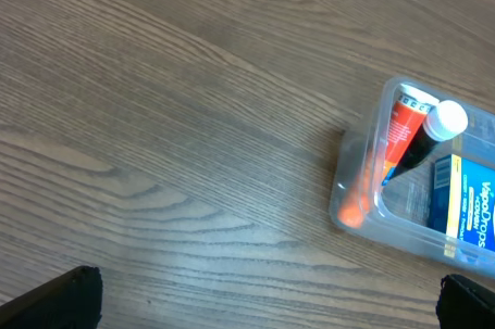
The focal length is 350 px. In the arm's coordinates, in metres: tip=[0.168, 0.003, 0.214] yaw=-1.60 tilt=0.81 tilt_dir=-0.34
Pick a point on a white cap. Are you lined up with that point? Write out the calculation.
White cap: pixel (445, 124)
Going straight down, the gripper lands at: (183, 277)
Offset right in the picture ≈ 0.191 m
Offset up in the picture ≈ 0.124 m
Picture right, in the arm's axes = (cos(yaw), sin(yaw)) = (cos(-1.60), sin(-1.60)) = (-0.029, -1.000)
Picture up, in the arm's axes = (-sin(yaw), cos(yaw)) = (1.000, -0.029)
Move = offset right · picture right + offset up · picture up = 0.191 · (-0.029, -1.000) + 0.124 · (1.000, -0.029) = (0.118, -0.195) m
Target = tip + move = (0.168, 0.003) + (0.118, -0.195) = (0.286, -0.192) m
Length of the move = √(0.118² + (-0.195)²) = 0.228 m
Lined up (within 0.02 m)? 0.228 ≥ 0.02, so no
